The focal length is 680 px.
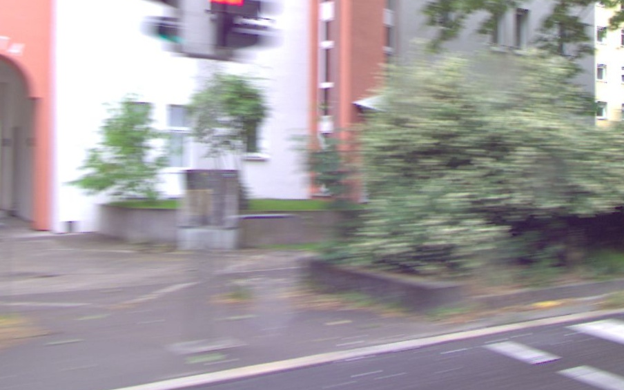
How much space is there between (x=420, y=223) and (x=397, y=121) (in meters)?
1.54

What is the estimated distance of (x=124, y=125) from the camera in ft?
49.6

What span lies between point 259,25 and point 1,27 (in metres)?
13.0

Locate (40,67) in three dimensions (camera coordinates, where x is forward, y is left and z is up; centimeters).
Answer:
(1646, 677, 304)

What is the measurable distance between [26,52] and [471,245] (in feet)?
43.5

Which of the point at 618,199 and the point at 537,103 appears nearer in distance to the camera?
the point at 537,103

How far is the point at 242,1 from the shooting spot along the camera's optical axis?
17.5ft

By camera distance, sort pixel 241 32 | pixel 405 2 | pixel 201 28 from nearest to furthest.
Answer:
pixel 201 28
pixel 241 32
pixel 405 2

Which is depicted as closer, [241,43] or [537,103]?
[241,43]

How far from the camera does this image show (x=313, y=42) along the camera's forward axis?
1969 centimetres

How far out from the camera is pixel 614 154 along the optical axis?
8.36 metres

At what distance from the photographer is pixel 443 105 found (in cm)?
750

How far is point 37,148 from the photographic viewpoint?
1652 centimetres

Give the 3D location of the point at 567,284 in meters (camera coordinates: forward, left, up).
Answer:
(7.32, -2.65, -0.88)

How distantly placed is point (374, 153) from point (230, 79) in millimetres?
5943

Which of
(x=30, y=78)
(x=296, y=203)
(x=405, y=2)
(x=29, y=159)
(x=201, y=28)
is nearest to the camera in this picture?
(x=201, y=28)

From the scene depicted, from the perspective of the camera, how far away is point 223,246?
767 cm

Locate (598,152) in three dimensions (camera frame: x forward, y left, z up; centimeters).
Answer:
(808, -333, 48)

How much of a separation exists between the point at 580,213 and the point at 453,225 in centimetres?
190

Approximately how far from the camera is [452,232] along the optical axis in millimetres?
6935

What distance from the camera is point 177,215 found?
1340 cm

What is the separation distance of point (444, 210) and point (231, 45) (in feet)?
9.11

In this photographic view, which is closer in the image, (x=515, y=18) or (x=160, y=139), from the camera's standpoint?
(x=160, y=139)
